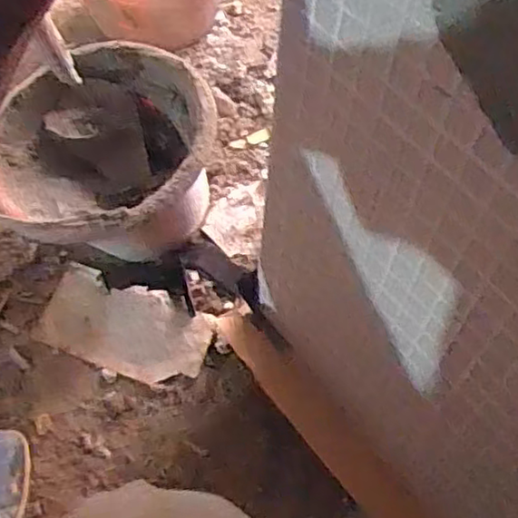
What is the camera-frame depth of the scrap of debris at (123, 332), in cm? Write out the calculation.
Edges: (47, 302), (205, 358)
Physical size across the view ≈ 20.0 cm
Apparent size = √((205 − 47)² + (358 − 302)²) = 168 px
Focal length ≈ 650 px
Depth = focal length × physical size ÷ apparent size = 650 × 20.0 ÷ 168 = 77.4 cm
